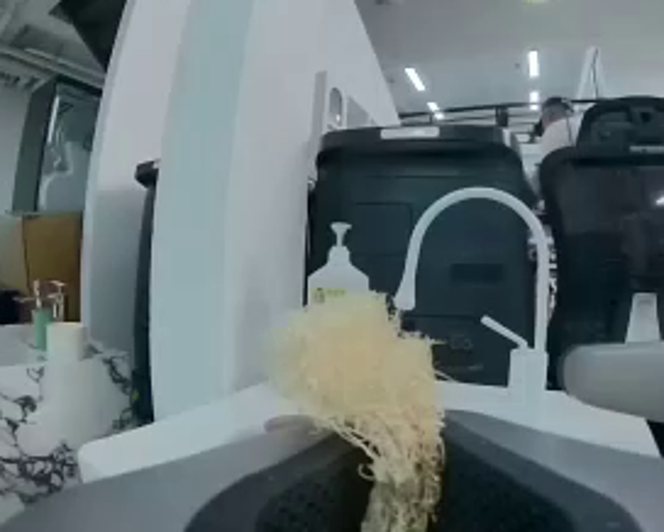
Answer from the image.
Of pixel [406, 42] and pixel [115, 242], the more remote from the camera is pixel [406, 42].
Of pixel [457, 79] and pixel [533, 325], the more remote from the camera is pixel [457, 79].
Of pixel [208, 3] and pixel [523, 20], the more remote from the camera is pixel [523, 20].
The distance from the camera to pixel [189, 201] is 0.67 m.
